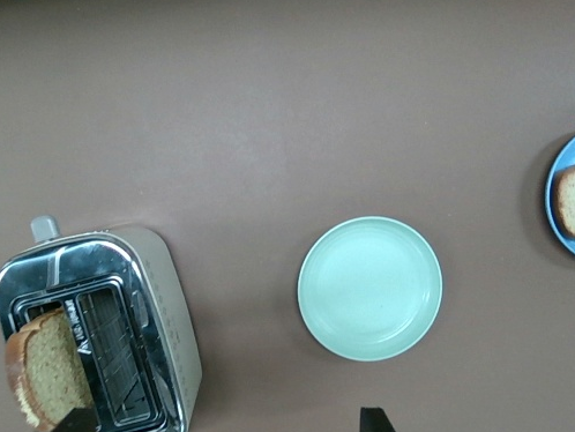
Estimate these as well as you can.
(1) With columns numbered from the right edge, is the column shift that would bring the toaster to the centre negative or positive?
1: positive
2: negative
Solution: 2
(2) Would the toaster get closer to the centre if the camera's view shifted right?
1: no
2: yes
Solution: 1
